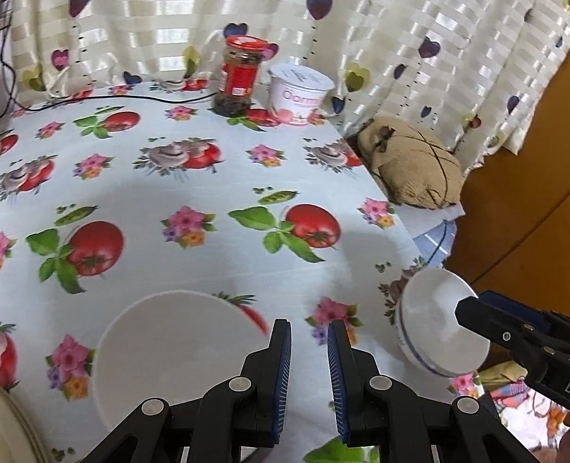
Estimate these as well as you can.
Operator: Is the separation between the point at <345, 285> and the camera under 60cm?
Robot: yep
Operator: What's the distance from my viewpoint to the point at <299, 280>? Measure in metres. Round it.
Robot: 0.28
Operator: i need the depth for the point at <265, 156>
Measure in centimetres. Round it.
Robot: 40
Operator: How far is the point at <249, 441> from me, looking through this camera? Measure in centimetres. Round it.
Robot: 6
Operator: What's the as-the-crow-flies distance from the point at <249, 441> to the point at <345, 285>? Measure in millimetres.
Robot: 239
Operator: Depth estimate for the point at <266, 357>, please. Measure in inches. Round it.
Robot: 3
